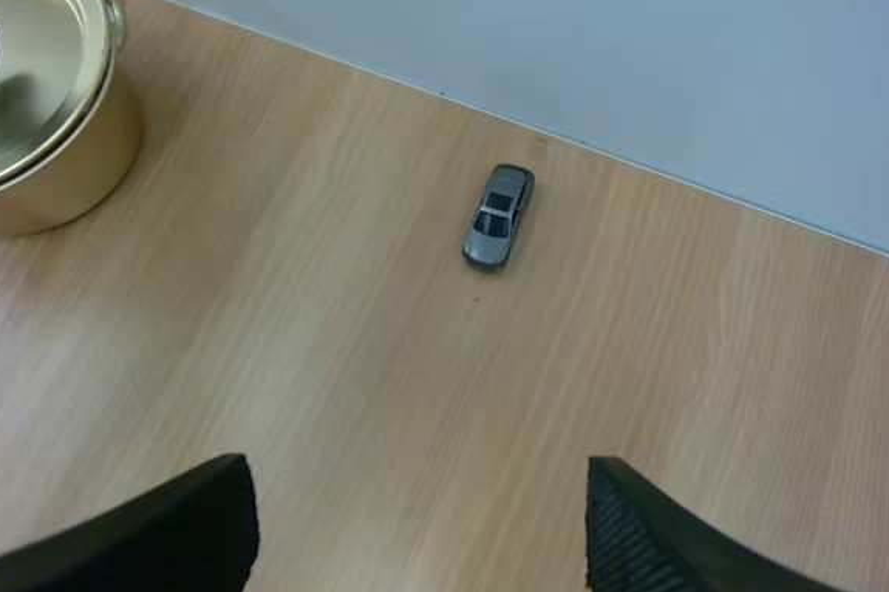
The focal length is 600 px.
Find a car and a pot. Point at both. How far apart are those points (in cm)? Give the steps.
Car: at (507, 193), depth ≈ 34.4 cm
Pot: at (64, 104), depth ≈ 30.1 cm
Difference in the image plane ≈ 22.9 cm
Depth difference = 34.4 - 30.1 = 4.3 cm
Straight-line distance = sqrt(difference in the image plane^2 + depth difference^2) = sqrt(22.9^2 + 4.3^2) = 23.3 cm
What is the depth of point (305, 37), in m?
0.390
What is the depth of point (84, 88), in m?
0.301
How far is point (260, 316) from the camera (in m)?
0.341
